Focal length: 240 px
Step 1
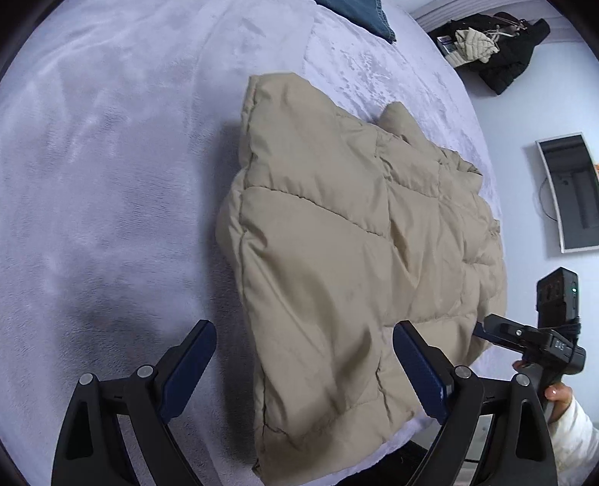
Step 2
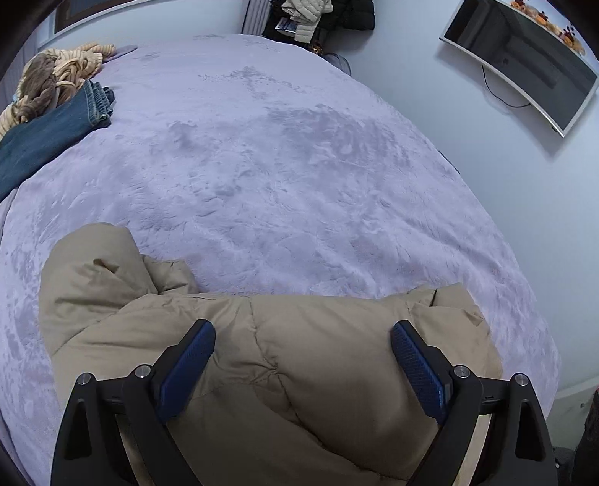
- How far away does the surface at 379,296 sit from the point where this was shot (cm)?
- 24.5 centimeters.
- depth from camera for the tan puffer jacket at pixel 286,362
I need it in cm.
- 11.1 centimeters.
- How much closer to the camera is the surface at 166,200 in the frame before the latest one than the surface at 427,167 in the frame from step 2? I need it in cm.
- 27.9 centimeters.
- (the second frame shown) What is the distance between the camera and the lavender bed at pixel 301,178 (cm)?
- 31.4 centimeters.
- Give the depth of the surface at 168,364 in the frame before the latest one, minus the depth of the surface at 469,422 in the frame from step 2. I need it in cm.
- 3.1 centimeters.
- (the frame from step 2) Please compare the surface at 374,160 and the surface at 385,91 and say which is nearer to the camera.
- The surface at 374,160.
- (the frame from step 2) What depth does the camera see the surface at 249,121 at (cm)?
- 36.3 centimeters.
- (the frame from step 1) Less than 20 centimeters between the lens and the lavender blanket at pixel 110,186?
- Yes.
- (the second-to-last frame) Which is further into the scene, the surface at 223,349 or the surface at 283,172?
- The surface at 223,349.
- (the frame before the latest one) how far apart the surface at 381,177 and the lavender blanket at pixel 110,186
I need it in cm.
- 18.1 centimeters.
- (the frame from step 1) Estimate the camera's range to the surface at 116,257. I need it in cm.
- 10.6 centimeters.
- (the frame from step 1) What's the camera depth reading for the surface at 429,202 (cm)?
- 18.5 centimeters.
